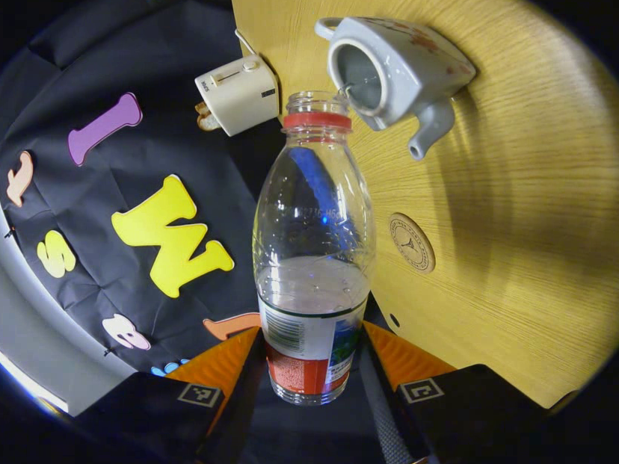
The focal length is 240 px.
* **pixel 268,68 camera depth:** 34.9cm.
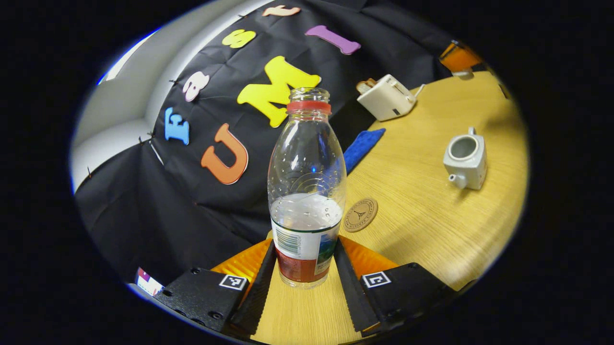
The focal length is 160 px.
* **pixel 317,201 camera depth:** 9.8cm.
